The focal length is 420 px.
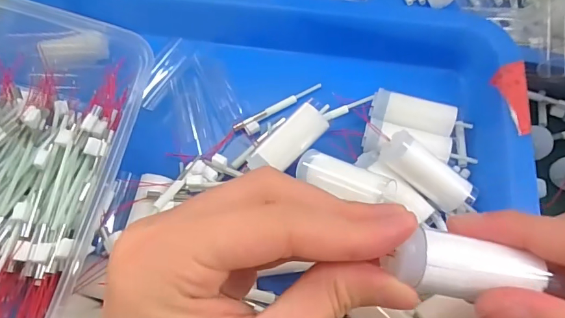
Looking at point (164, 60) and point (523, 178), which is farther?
point (164, 60)

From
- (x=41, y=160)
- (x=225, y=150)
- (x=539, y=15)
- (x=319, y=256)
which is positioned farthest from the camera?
(x=539, y=15)

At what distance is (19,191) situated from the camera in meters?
0.203

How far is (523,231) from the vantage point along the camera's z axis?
133 mm

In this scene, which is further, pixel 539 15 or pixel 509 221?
pixel 539 15

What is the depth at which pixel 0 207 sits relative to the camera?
0.646 feet

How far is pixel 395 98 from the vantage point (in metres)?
0.250

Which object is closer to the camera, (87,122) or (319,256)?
(319,256)

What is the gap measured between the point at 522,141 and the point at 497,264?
11.7 centimetres

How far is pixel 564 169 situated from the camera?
0.828 feet

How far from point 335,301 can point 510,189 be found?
0.135 metres

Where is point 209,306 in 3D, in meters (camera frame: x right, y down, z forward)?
(-0.020, 0.041, 0.117)

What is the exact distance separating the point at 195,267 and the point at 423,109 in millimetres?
183

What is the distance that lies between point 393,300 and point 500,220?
45 mm

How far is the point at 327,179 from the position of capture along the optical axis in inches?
8.75

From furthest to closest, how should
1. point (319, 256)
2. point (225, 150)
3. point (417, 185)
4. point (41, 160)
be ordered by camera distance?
point (225, 150), point (417, 185), point (41, 160), point (319, 256)

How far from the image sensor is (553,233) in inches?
5.09

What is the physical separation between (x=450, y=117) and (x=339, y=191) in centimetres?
8.4

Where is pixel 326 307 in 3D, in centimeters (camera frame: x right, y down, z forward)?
(1.4, 4.6, 12.9)

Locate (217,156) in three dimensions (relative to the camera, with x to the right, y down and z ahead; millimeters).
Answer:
(-37, -1, 242)

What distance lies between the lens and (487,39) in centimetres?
25.5

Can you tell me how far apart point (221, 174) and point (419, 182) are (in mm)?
112

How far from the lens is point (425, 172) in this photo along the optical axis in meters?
0.219
